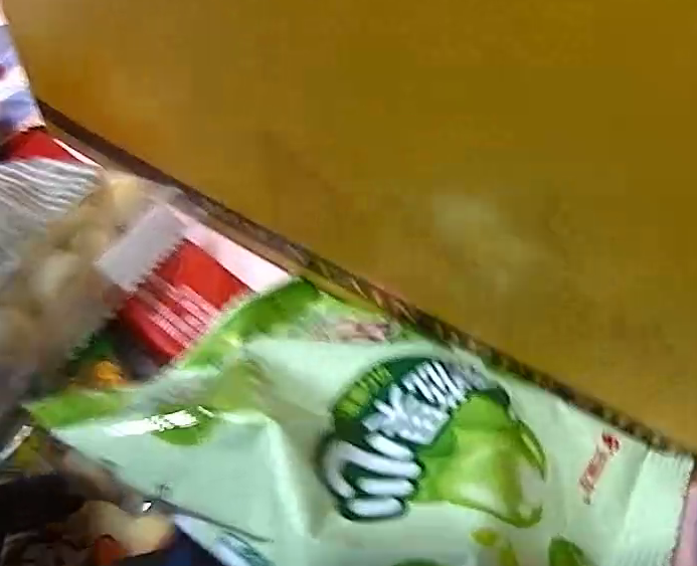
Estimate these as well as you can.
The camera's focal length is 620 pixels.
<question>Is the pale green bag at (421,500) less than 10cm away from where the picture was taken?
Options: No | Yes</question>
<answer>Yes</answer>
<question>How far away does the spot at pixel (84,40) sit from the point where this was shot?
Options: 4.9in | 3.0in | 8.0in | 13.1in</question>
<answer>4.9in</answer>
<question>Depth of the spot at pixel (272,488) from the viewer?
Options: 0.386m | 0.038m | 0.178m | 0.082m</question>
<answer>0.082m</answer>
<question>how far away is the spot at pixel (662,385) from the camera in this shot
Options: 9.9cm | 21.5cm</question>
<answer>9.9cm</answer>
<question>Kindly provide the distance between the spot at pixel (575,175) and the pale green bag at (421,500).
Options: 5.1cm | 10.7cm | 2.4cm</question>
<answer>5.1cm</answer>
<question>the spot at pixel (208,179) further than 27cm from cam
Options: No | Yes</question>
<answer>No</answer>
